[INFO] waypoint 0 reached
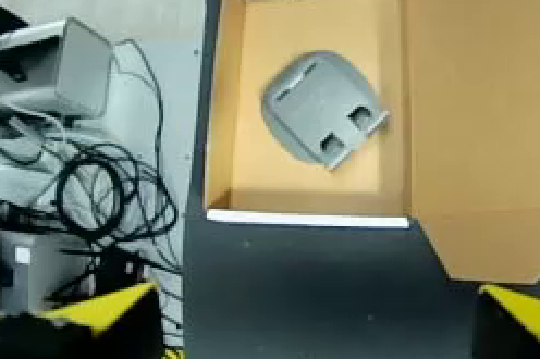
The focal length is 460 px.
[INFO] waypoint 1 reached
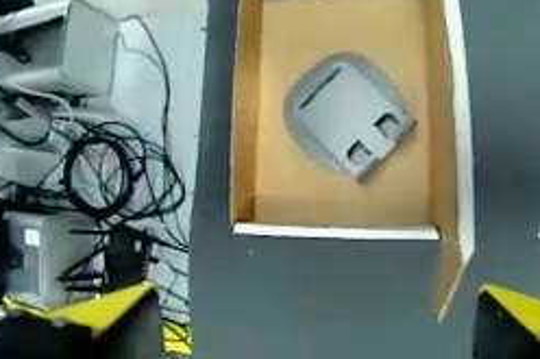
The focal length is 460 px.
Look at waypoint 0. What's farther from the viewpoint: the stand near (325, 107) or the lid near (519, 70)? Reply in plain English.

Of the stand near (325, 107) and the lid near (519, 70), the more distant from the viewpoint is the stand.

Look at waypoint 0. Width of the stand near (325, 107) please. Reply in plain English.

The stand near (325, 107) is approximately 8.3 cm in width.

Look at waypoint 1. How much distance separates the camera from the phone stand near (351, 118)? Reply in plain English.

From where the picture was taken, the phone stand near (351, 118) is about 33.2 cm away.

